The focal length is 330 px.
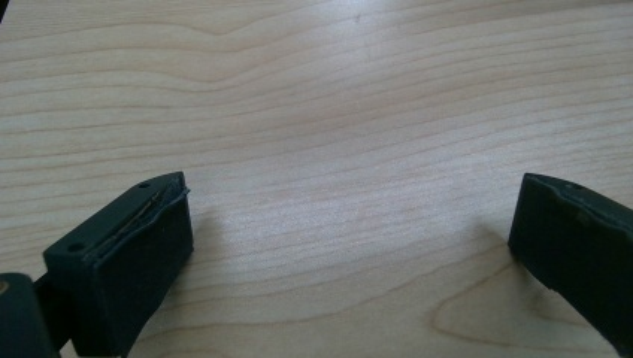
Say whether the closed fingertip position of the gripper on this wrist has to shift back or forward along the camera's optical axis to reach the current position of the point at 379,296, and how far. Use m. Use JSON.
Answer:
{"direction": "back", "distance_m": 0.019}

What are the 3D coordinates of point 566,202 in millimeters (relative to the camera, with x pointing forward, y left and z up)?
(67, -52, -5)

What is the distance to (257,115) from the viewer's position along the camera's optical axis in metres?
0.118

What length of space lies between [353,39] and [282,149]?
5.7 cm

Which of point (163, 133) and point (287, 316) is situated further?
point (163, 133)

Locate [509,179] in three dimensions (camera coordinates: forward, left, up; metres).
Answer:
(0.107, -0.064, 0.000)

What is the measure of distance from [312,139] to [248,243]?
0.137 ft

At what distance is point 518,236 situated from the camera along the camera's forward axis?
0.274 ft

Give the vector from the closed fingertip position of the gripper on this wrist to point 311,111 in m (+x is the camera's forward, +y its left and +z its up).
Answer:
(0.007, 0.012, 0.027)

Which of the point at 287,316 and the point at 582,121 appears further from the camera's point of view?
the point at 582,121

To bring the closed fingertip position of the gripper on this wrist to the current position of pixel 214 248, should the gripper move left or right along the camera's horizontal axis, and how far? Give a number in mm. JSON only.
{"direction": "left", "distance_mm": 41}

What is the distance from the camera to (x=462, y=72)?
0.409 ft

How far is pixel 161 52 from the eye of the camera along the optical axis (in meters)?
0.131

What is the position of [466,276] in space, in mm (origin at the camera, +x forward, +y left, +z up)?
(94, -44, -28)

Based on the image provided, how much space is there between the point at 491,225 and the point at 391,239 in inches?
1.25

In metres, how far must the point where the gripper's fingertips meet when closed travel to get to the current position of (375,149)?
0.016

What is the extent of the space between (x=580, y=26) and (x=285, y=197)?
140mm

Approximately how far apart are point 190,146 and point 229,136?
0.046ft

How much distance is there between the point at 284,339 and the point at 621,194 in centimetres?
11.5

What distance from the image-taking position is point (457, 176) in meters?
0.107

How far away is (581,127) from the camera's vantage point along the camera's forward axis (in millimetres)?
114

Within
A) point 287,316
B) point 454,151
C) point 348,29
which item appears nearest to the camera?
point 287,316

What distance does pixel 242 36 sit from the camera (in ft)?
0.439

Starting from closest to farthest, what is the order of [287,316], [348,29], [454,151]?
[287,316] → [454,151] → [348,29]

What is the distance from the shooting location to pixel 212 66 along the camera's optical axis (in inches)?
5.02

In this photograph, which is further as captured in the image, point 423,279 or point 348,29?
point 348,29

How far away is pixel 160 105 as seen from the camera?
12.1 centimetres
